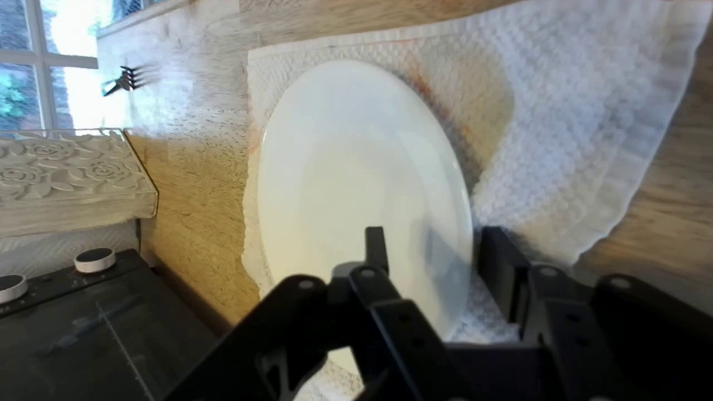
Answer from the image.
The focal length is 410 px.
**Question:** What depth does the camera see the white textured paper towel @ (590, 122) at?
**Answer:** ~14.6 cm

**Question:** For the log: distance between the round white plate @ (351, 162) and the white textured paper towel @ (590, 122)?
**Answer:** ~11.4 cm

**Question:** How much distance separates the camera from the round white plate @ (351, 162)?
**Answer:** ~21.9 cm

